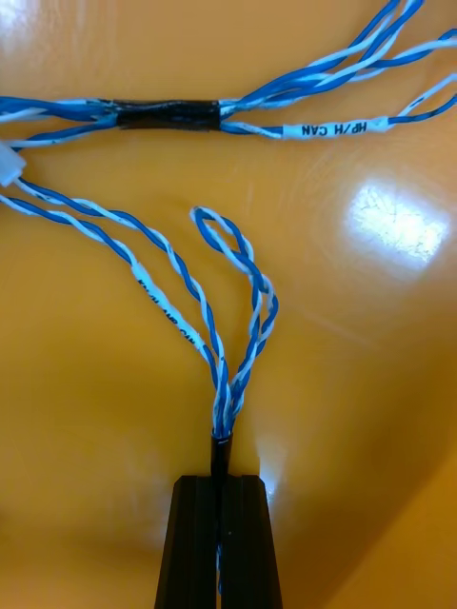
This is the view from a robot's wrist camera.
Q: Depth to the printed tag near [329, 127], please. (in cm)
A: about 7.0 centimetres
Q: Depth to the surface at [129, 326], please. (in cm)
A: about 8.3 centimetres
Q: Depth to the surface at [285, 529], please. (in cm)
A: about 10.8 centimetres
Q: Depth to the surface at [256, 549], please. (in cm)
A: about 7.9 centimetres
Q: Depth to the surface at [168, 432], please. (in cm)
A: about 9.3 centimetres
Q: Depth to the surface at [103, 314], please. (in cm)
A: about 8.2 centimetres
